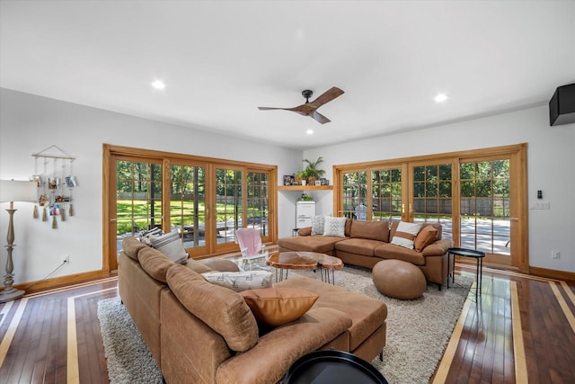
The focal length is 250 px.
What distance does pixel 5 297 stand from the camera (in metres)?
3.01

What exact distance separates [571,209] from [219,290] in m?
5.15

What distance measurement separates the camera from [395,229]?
173 inches

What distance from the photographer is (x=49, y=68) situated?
2.71m

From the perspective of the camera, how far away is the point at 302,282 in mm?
2322

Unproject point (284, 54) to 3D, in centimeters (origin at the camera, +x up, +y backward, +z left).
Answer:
(135, -243, 3)

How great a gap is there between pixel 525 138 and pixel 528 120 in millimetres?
283

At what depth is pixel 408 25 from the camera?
6.68 feet

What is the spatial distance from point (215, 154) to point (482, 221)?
17.6 ft

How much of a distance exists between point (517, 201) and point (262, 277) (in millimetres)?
4782

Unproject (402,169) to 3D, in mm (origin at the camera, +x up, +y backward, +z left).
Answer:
(490, -5398, -2521)

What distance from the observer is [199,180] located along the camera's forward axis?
204 inches

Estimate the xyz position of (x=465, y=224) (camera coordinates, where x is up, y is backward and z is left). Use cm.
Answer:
(-61, -466, -336)

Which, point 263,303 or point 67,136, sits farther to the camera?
point 67,136

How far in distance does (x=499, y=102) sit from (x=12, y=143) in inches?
269

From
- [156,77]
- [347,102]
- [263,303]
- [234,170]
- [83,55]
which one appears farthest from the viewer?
[234,170]

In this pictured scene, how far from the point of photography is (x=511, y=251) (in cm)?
423

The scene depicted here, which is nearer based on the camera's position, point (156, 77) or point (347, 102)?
point (156, 77)

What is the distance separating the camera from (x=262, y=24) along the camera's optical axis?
6.67 ft

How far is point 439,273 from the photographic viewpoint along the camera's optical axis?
10.8ft

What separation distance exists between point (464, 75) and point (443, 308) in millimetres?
2667

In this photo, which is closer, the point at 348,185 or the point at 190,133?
the point at 190,133

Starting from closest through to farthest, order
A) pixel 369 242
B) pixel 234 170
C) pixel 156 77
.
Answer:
pixel 156 77
pixel 369 242
pixel 234 170
